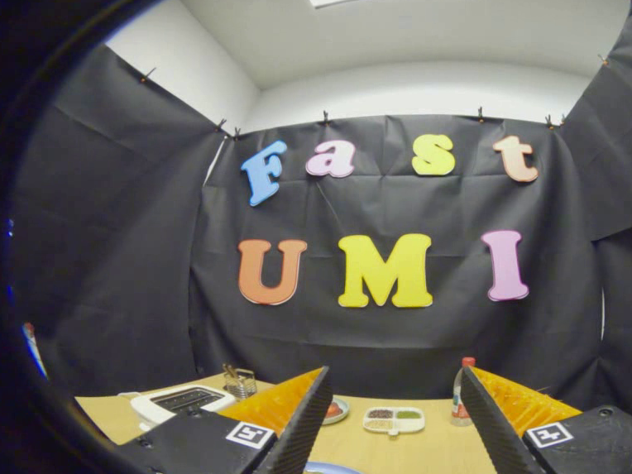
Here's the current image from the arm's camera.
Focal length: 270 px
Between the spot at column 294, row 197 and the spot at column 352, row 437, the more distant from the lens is the spot at column 294, row 197.
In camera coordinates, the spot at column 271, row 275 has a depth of 1.129 meters.
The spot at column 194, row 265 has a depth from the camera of 1.180 meters.
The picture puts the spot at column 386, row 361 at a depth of 0.846 meters.
